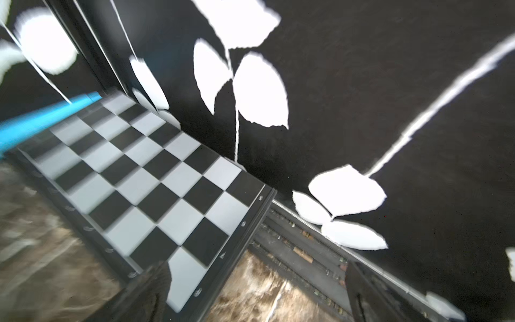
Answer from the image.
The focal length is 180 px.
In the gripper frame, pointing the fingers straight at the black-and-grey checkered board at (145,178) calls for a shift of 15.2cm left and 3.7cm down.
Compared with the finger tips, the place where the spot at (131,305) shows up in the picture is lower.
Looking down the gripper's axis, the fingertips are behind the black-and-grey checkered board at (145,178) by 15.0cm.
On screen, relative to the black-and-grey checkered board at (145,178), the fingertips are lower.
